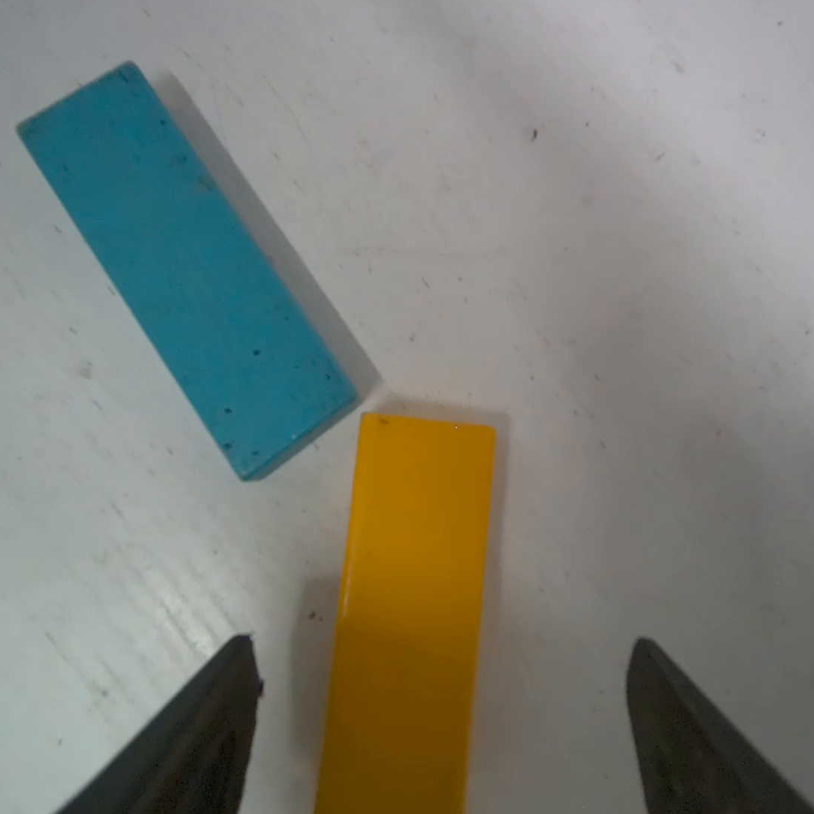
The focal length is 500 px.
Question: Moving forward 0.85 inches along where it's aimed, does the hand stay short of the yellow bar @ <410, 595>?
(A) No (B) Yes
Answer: (A) No

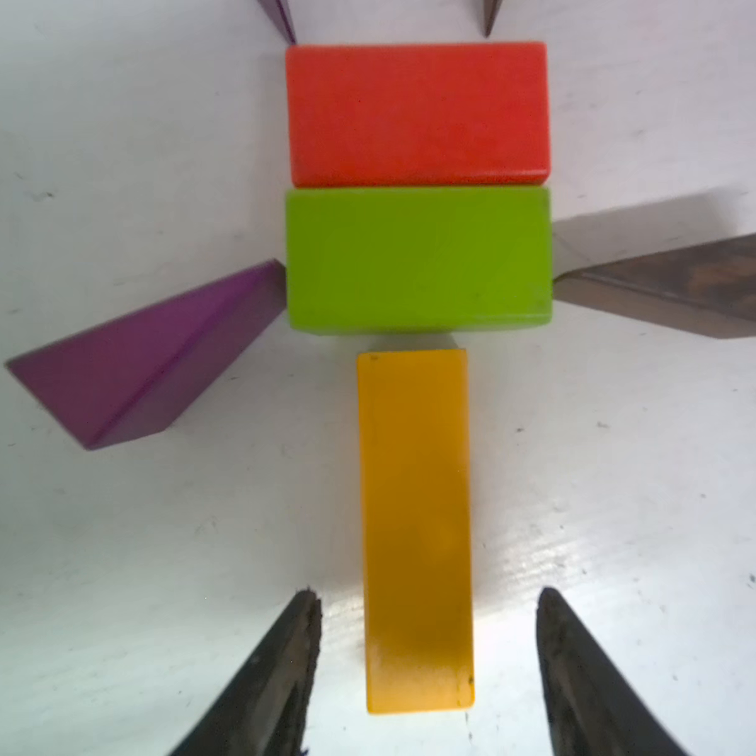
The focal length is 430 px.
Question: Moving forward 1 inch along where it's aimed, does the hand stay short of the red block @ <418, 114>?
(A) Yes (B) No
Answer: (A) Yes

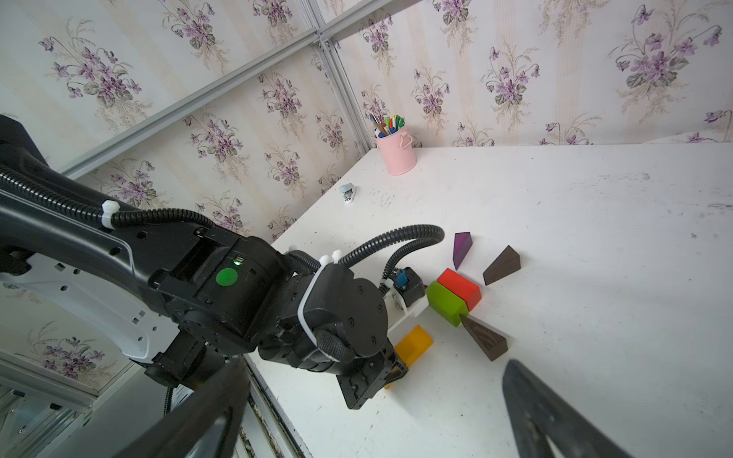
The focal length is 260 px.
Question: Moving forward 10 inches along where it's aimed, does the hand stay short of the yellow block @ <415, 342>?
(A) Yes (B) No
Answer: (B) No

